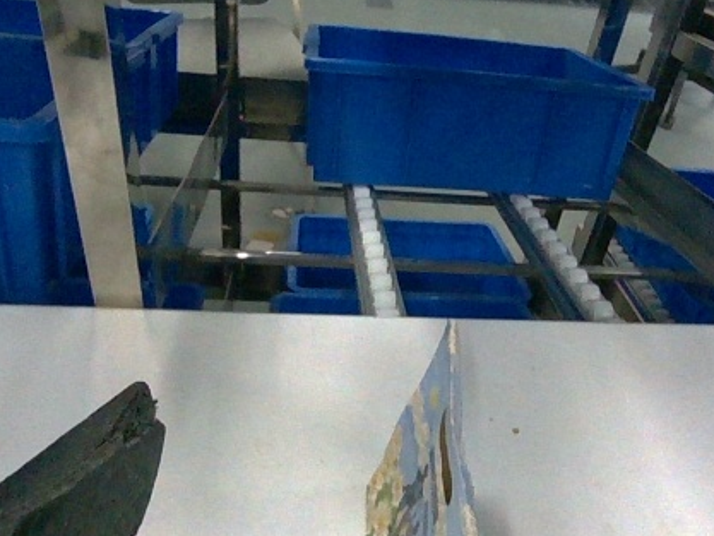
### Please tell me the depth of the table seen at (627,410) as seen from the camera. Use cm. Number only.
50.0

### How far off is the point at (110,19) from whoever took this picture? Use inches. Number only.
16.3

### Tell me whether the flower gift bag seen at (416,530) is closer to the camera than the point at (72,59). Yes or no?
yes

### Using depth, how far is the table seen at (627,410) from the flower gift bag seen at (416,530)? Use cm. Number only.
24.3

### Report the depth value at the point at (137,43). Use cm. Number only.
84.8

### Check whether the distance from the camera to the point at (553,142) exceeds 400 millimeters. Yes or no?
yes

